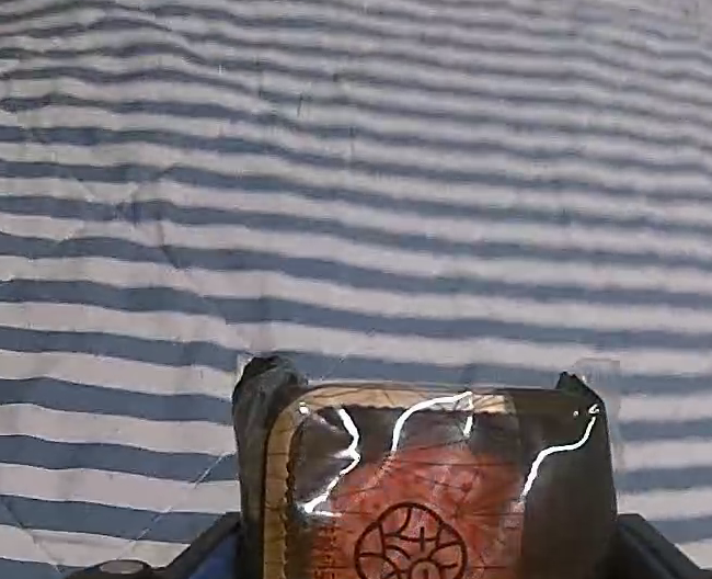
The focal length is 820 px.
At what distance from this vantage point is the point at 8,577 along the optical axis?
0.684 feet

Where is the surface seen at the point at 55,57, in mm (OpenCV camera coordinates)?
(-146, -112, 365)

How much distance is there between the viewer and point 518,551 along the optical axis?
0.424 ft

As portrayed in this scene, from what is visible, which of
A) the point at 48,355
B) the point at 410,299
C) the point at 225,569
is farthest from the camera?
the point at 410,299

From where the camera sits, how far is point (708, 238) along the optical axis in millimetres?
365

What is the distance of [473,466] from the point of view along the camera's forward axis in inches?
5.33

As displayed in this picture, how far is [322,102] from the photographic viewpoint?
1.231ft

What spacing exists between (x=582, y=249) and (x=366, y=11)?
18.7 cm

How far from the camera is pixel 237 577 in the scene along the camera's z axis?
12.6cm

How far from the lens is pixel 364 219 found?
33.0 cm

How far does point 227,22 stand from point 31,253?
0.178 meters

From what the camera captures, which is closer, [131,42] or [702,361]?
[702,361]

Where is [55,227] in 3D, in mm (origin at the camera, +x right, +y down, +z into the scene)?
(-115, -24, 298)

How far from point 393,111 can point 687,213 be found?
0.150 meters

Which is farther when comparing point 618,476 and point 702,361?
point 702,361

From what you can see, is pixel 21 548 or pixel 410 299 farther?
pixel 410 299

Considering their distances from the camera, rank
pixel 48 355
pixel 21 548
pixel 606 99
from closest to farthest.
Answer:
pixel 21 548 < pixel 48 355 < pixel 606 99

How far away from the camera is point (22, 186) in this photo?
308 mm

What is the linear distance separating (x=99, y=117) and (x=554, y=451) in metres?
0.269

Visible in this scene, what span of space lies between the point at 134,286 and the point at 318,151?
108 millimetres

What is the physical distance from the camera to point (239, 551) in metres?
0.128

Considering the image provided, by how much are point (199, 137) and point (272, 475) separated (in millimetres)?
238

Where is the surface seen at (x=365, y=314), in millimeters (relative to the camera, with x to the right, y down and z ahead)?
(3, 9, 299)
